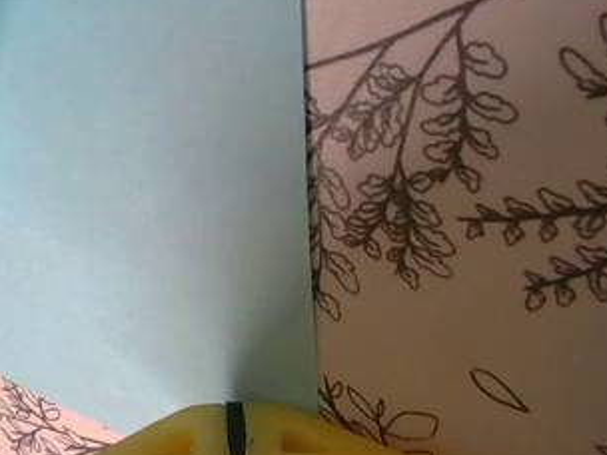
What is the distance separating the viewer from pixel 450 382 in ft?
0.26

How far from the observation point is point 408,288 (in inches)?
2.94

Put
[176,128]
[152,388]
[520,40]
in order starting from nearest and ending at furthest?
[520,40], [176,128], [152,388]

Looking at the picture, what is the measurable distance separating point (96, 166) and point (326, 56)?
0.03 metres

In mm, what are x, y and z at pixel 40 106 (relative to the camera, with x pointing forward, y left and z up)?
(87, 30, 14)

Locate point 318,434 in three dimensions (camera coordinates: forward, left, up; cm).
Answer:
(8.4, -0.1, -2.1)

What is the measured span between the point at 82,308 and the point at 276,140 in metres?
0.04

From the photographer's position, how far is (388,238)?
7.3cm

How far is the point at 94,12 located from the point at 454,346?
48 mm

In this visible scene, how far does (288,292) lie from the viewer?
82 mm

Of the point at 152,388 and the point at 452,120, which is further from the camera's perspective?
the point at 152,388

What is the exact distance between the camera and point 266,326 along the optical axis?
87 millimetres

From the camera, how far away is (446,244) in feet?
0.23

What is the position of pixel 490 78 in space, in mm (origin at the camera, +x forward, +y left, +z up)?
(61, -14, 12)

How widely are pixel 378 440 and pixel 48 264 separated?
0.155ft

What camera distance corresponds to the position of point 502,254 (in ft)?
0.22

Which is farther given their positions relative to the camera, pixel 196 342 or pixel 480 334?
pixel 196 342

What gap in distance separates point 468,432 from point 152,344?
40mm

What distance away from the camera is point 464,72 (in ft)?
0.20

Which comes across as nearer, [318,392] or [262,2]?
[262,2]

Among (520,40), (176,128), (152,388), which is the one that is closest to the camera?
(520,40)

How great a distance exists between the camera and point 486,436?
78 mm
